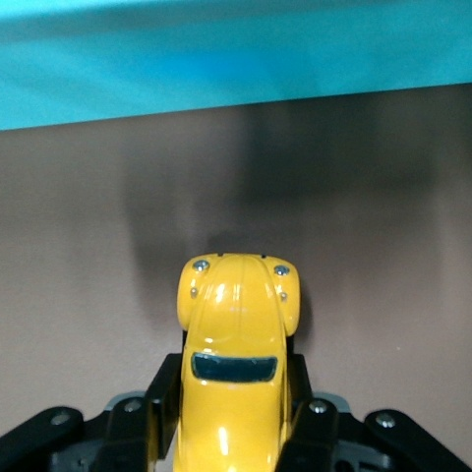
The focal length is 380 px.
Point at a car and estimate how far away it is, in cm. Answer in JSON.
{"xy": [238, 300], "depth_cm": 14.5}
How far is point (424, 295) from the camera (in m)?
0.171
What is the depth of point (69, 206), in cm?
17.0
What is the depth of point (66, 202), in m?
0.170
